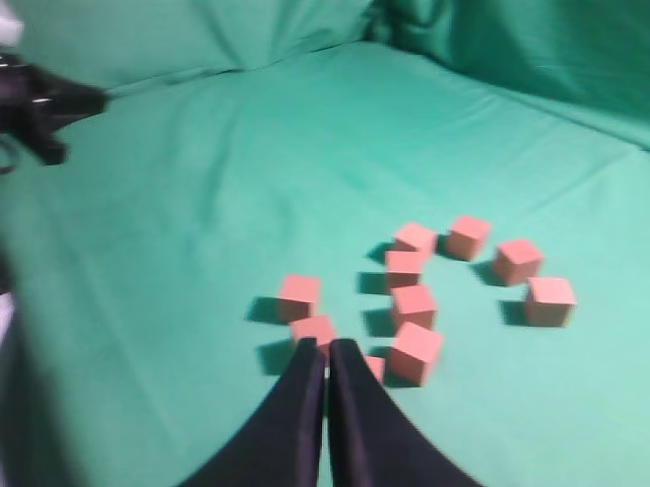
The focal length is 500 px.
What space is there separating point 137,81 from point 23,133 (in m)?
0.41

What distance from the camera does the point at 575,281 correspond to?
463 mm

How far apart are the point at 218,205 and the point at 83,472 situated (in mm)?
311

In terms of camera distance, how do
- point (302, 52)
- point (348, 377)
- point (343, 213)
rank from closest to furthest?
point (348, 377), point (343, 213), point (302, 52)

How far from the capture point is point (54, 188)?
613mm

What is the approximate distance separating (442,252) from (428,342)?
149mm

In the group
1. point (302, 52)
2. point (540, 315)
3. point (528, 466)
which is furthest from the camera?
point (302, 52)

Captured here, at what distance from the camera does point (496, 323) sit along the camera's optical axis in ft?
1.39

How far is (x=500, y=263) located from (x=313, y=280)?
178mm

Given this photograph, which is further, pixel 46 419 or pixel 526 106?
pixel 526 106

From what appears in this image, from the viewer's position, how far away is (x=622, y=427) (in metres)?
0.35

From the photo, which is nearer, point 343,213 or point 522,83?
point 343,213

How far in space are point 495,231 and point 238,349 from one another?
293 mm

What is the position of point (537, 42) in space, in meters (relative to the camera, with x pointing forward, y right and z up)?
(0.771, 0.323, 0.281)

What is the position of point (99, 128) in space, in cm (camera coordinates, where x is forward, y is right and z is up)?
(74.4, -33.9, 14.4)

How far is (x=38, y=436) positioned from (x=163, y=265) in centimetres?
18.0

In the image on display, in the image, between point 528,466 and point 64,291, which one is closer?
point 528,466

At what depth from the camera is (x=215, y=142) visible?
2.305 feet

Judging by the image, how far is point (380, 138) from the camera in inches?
27.99

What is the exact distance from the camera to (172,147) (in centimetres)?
69.1

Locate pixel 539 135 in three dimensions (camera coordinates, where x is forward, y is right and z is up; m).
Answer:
(0.707, 0.300, 0.127)

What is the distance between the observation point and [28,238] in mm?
534

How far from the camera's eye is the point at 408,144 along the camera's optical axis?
0.69 meters
